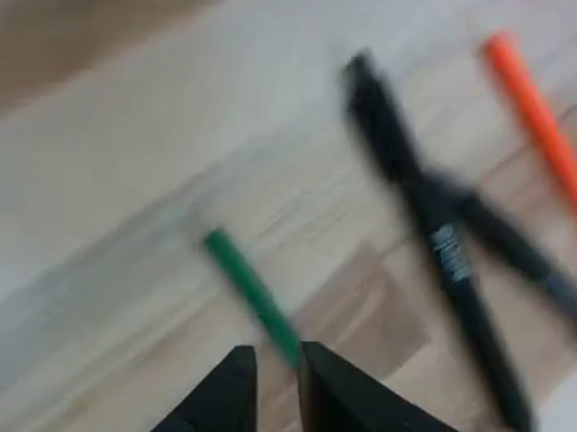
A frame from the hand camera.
Input: How much higher or lower than the tool line is the orange pencil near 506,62, as seen by the wrist camera?
Output: In the wrist camera image, the vertical offset of the orange pencil from the gripper's pointing line is 2.5 inches up.
Input: Say whether the arm needs to shift left or right to align with the orange pencil.
Output: In the photo, the orange pencil is found to the right of the gripper.
Input: Am I, at my fingertips, closer than 2 inches to the black pen near 374,109? True or false?
Output: false
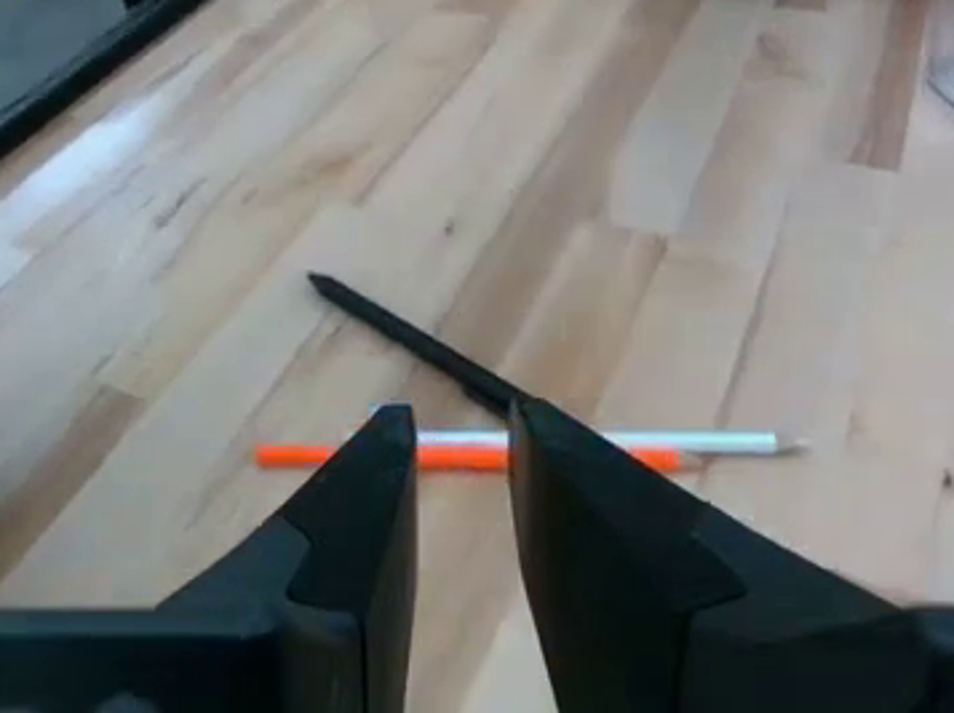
Input: How much higher or lower than the tool line is the orange pencil, as seen by the wrist camera?
Output: In the wrist camera image, the vertical offset of the orange pencil from the gripper's pointing line is 5.0 inches down.
Input: Say whether the arm needs to shift left or right to align with the orange pencil.
Output: In the photo, the orange pencil is found to the left of the gripper.
